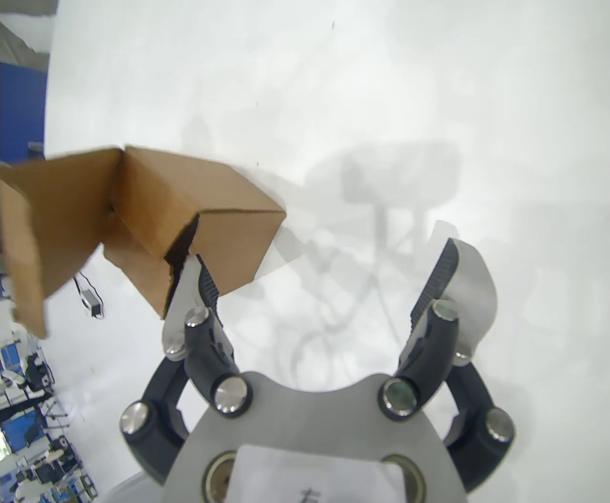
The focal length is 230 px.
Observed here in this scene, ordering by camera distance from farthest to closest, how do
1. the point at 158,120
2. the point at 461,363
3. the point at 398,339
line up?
1. the point at 158,120
2. the point at 398,339
3. the point at 461,363

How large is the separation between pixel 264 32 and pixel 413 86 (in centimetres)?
12.7

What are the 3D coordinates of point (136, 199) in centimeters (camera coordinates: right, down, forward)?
(-10.4, -2.3, 12.6)

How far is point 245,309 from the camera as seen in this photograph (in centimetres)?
21.3

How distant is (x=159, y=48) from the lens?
0.225 meters

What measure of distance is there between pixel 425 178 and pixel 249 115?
14.6 centimetres

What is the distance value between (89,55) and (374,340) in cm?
52.5

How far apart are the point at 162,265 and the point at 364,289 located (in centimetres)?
12.9

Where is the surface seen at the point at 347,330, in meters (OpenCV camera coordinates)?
(0.025, 0.070, 0.173)

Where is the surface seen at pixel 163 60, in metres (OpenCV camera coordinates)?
(-0.161, -0.187, 0.224)

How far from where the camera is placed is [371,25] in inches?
5.55

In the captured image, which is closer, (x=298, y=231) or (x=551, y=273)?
(x=551, y=273)

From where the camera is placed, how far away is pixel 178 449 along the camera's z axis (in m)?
0.055

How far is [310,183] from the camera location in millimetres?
170

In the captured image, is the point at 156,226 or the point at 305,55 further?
the point at 305,55

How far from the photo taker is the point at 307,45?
0.160 metres

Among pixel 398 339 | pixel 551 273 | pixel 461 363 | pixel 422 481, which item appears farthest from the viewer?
pixel 398 339

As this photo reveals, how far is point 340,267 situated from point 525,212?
110 millimetres

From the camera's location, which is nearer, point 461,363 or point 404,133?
point 461,363

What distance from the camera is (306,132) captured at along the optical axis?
0.549 ft

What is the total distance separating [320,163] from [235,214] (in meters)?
0.073

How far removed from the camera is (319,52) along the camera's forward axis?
156 mm

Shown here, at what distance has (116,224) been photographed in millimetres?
142
